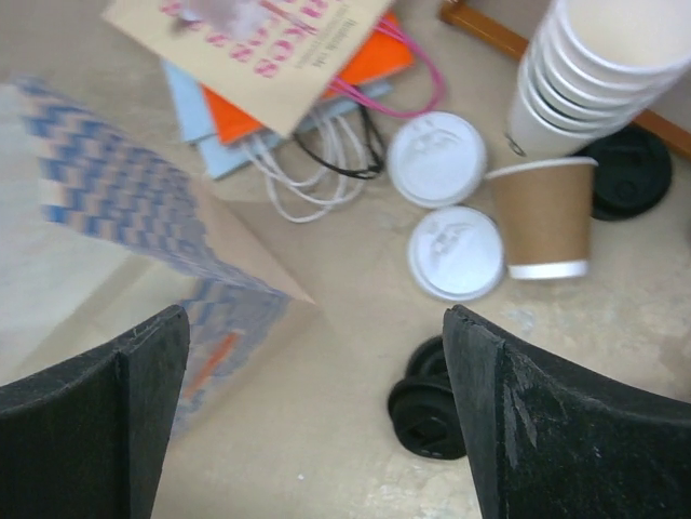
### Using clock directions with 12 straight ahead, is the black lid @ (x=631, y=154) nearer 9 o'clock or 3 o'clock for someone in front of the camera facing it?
9 o'clock

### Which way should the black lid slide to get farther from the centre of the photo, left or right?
right

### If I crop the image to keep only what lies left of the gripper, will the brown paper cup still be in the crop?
no

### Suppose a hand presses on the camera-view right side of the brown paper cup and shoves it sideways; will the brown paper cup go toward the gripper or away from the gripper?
toward the gripper

